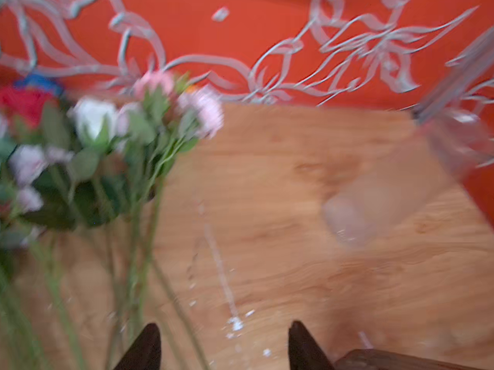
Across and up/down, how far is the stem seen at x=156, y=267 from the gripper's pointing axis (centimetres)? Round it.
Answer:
To center the stem seen at x=156, y=267 on the tool axis, the gripper moves 8 centimetres to the left and 14 centimetres down.
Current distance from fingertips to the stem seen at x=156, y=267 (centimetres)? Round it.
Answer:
Roughly 24 centimetres.
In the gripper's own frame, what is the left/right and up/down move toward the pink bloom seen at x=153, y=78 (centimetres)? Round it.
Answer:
Adjust 10 centimetres to the left and 5 centimetres up.
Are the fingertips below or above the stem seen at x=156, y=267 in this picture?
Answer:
The fingertips appear below the stem seen at x=156, y=267 in the picture.
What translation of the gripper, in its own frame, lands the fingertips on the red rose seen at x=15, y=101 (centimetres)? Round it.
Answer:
The hand-frame displacement from the fingertips to the red rose seen at x=15, y=101 is 21 centimetres to the left, 4 centimetres up and 22 centimetres forward.
